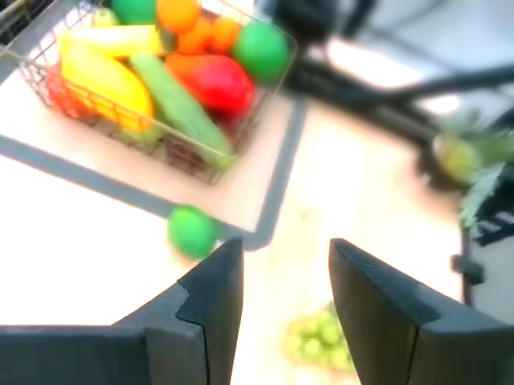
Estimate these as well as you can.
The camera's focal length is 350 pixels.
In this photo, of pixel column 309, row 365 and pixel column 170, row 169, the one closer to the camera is pixel column 309, row 365.
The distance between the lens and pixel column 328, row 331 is 37.2 cm.
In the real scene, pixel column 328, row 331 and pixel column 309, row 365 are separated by 5.6 cm, point to point.
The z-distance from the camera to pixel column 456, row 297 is 49.4 cm.
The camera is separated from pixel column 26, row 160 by 40.4 cm.
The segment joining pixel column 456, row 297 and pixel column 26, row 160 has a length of 59.6 cm.
